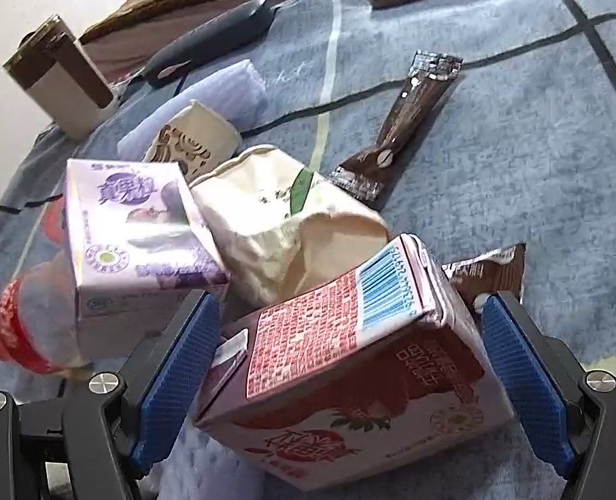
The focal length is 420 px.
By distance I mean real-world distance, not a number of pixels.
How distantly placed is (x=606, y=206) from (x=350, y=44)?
0.646ft

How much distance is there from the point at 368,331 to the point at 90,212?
9.7 cm

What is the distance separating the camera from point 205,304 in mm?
109

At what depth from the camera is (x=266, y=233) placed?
0.13 metres

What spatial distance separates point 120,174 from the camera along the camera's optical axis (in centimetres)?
14.6

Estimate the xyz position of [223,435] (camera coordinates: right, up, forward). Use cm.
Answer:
(-2.2, -4.8, 10.0)

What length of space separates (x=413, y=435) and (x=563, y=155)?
0.12m

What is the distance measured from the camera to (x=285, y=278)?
4.97 inches

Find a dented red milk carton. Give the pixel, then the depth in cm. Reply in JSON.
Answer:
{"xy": [357, 365], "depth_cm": 8.7}

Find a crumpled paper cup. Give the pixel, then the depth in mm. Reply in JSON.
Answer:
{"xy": [283, 223], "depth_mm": 129}

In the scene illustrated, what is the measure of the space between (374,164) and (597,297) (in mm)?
107

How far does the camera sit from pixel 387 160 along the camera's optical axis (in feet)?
0.58

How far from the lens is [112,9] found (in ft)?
4.63

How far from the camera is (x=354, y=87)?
228mm

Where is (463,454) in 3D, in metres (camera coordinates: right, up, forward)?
(0.045, -0.064, 0.111)

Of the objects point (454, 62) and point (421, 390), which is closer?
point (421, 390)

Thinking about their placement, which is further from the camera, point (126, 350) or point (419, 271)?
point (126, 350)

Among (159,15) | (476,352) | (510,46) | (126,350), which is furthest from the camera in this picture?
(159,15)

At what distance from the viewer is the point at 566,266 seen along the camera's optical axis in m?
0.12
